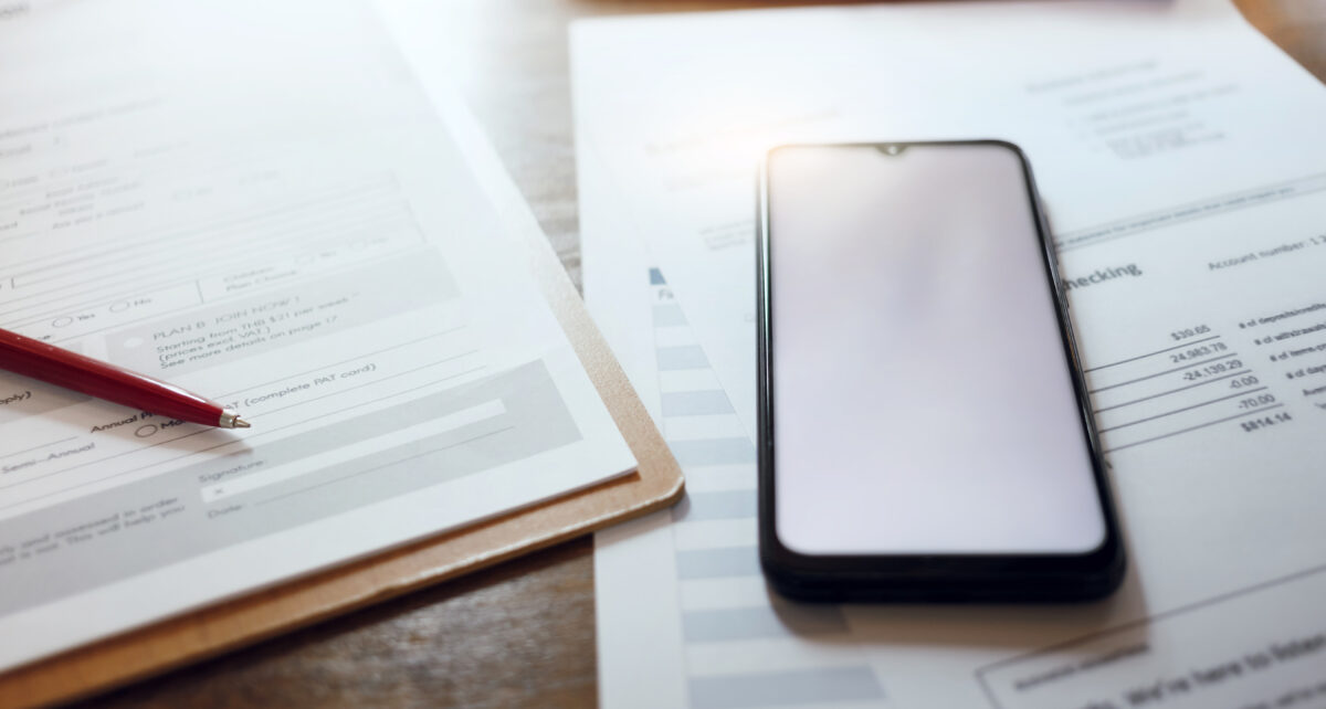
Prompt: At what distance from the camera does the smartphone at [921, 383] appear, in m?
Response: 0.261

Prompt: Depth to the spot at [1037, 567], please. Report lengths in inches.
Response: 9.0

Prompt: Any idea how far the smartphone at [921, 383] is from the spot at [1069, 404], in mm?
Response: 35

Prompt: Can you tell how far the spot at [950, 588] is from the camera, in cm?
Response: 23.0

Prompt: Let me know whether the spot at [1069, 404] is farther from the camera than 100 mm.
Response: Yes.

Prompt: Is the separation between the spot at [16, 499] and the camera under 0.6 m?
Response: Yes.

